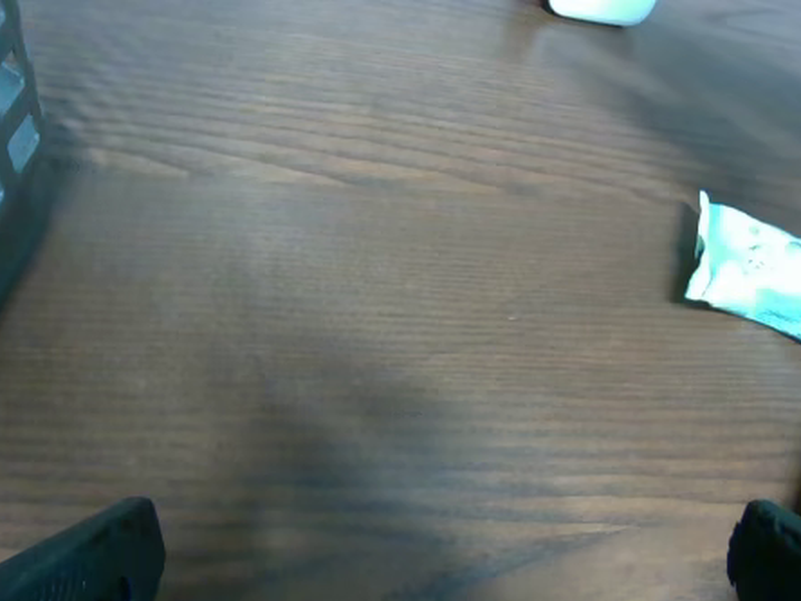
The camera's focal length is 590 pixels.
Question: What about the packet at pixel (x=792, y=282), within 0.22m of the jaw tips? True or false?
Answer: false

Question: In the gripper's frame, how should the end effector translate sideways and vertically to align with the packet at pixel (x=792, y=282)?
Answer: 0.180m to the right / 0.039m down

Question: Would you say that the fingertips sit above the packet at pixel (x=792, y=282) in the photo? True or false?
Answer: false

